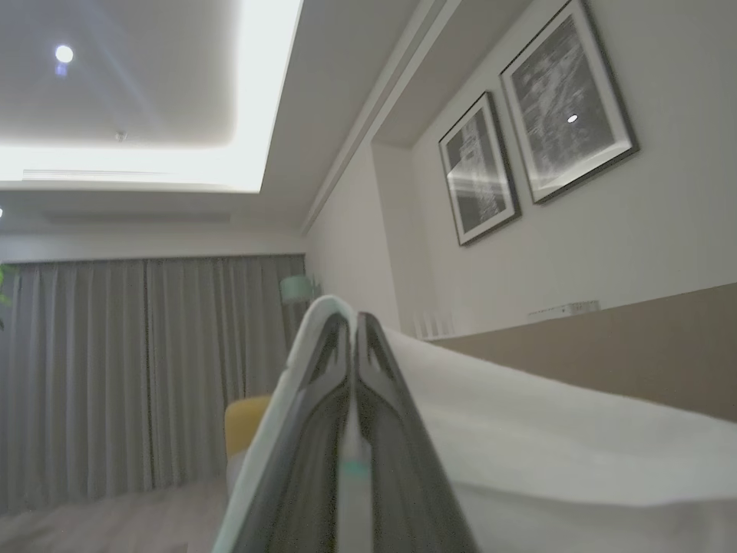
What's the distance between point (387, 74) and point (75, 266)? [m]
3.19 metres
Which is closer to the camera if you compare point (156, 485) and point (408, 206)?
point (408, 206)
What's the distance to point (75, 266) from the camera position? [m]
3.24 metres
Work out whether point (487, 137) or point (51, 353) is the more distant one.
point (51, 353)
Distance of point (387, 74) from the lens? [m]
2.04 metres
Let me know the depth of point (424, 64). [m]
1.81 metres
